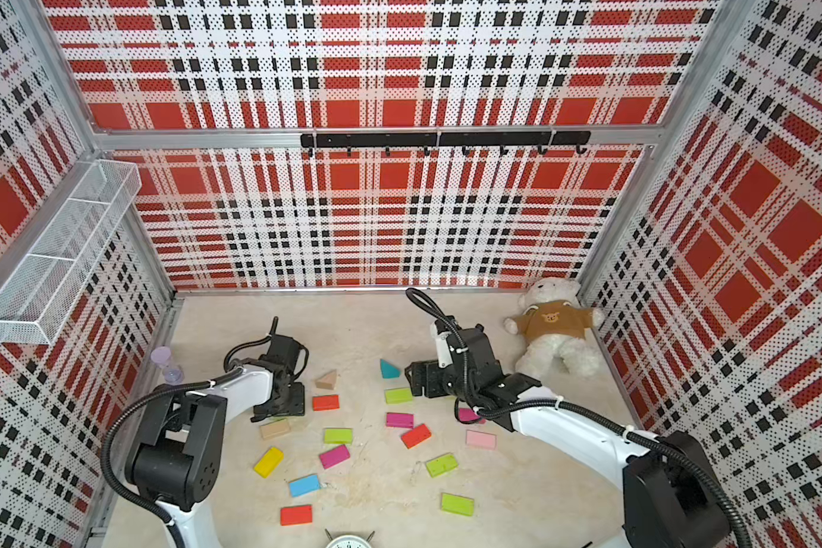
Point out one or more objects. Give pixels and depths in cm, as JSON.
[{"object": "yellow rectangular block", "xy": [273, 457], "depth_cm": 91.6}, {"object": "red block", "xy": [295, 515], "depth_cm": 84.8}, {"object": "magenta rectangular block", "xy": [330, 459], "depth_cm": 91.9}, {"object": "blue rectangular block", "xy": [308, 484], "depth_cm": 88.4}]
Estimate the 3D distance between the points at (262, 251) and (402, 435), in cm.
62.2
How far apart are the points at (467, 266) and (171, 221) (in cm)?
80.6
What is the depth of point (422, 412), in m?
0.991
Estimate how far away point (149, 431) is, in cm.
52.2
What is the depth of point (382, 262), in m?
1.241
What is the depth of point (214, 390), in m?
0.573
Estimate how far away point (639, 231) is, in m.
1.028
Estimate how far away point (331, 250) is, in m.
1.193
